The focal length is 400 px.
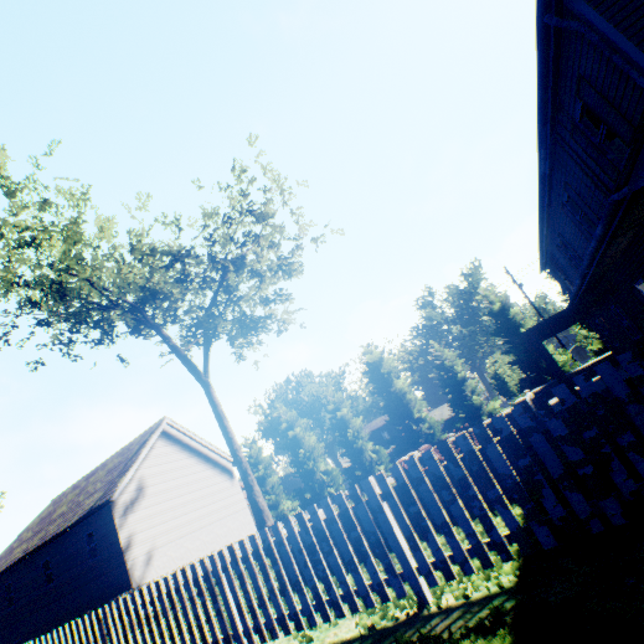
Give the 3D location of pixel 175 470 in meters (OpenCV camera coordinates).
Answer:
(-9.90, 10.08, 26.24)

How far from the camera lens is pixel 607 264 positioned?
1301cm

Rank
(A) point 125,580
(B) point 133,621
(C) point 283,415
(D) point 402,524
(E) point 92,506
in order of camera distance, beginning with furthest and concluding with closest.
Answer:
1. (C) point 283,415
2. (E) point 92,506
3. (A) point 125,580
4. (B) point 133,621
5. (D) point 402,524

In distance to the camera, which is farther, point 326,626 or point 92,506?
point 92,506

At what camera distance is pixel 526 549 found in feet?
12.2

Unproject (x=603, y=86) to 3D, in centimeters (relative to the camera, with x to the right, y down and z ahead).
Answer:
(525, -439, 768)

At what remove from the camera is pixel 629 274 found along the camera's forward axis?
12.6 metres

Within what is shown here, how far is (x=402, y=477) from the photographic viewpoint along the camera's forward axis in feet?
14.2

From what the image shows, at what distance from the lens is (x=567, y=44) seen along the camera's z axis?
7.88 meters

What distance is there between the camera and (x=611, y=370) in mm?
3592

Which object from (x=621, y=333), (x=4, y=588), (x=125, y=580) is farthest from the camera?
(x=4, y=588)

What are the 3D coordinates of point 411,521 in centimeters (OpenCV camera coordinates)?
(163, 367, 718)

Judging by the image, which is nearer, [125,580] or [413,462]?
[413,462]

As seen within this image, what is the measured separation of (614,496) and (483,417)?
28953mm

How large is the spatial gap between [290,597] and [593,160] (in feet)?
37.0

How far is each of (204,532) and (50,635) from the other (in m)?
20.2

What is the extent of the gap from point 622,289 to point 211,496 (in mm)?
26245

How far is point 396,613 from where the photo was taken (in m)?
4.29

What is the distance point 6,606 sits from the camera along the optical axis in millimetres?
25496

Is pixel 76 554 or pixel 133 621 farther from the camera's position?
pixel 76 554

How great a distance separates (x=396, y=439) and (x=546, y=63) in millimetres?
29015

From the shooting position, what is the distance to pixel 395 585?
423 centimetres

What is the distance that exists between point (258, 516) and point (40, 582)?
725 inches
